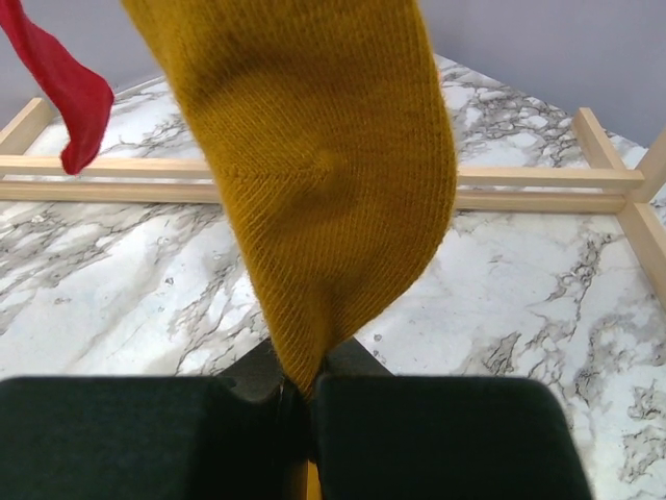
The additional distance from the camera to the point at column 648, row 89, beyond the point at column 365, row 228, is 14 in.
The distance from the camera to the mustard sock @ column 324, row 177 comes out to 3 in.
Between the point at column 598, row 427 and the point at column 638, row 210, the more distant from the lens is the point at column 638, row 210.
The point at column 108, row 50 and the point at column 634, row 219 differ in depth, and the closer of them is the point at column 634, row 219.
